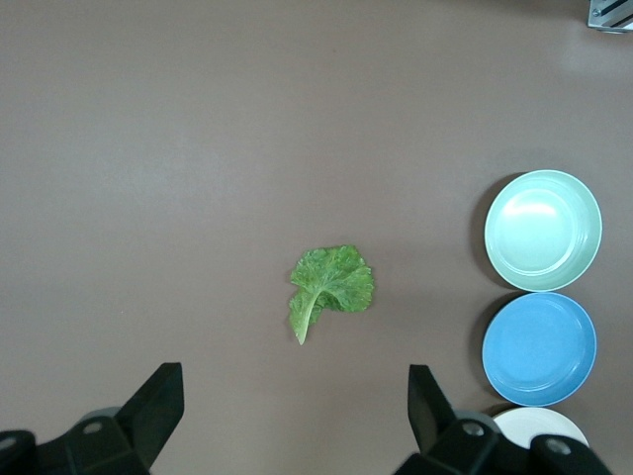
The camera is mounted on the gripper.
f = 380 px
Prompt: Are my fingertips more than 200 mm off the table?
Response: Yep.

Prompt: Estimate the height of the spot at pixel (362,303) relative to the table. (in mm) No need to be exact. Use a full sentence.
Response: Relative to the table, the height of the spot at pixel (362,303) is 25 mm.

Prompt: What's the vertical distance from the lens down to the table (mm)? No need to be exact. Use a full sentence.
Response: The camera is 618 mm above the table.

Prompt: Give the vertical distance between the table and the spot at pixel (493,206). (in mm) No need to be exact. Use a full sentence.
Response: Relative to the table, the height of the spot at pixel (493,206) is 24 mm.

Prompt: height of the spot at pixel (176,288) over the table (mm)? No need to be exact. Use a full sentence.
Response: The spot at pixel (176,288) is 0 mm above the table.

